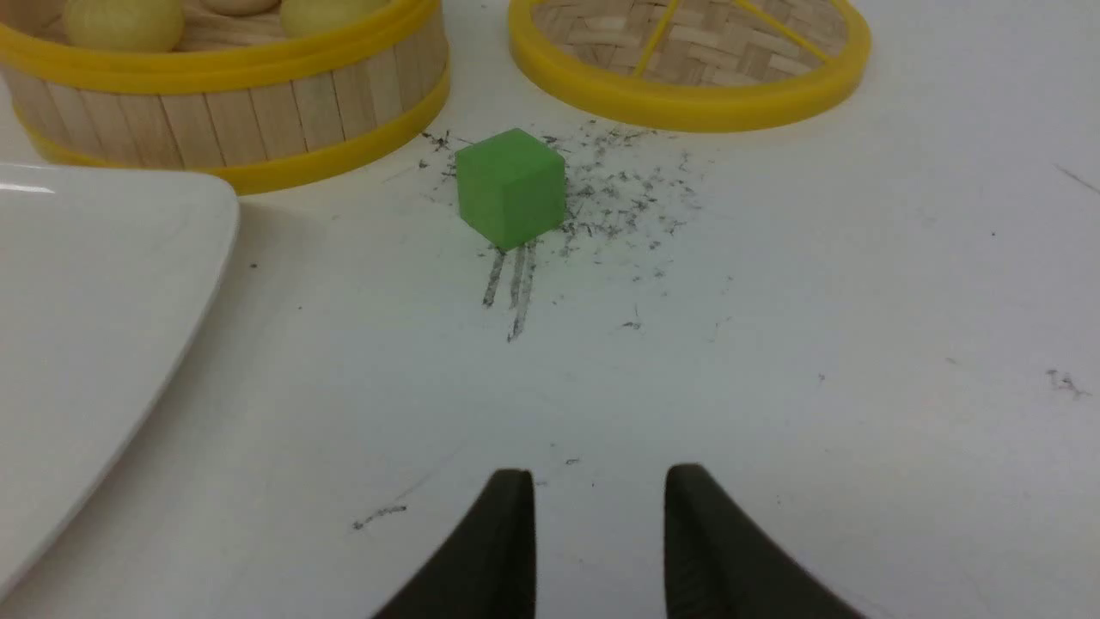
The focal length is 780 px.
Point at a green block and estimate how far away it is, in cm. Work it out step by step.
Location: (509, 186)
Endpoints: (506, 130), (517, 248)
Size in the image = √((517 − 506)² + (248 − 130)²) = 119 px
Actual size ≈ 5.1 cm
Distance from the camera = focal length × actual size ÷ size in the image = 780 × 5.1 ÷ 119 = 33.4 cm
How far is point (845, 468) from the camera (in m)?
0.259
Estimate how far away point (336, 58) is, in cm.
34.5
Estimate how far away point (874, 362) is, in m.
0.295
